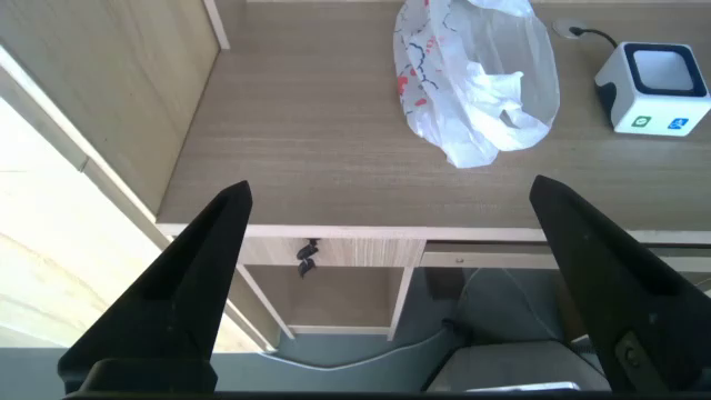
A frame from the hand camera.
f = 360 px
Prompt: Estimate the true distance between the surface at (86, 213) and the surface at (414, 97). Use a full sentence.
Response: The real-world distance between the surface at (86, 213) and the surface at (414, 97) is approximately 38.5 cm.

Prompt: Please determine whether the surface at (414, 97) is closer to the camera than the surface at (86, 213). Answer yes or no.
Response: no

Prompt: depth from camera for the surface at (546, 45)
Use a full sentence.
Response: From where the picture was taken, the surface at (546, 45) is about 50.5 cm away.

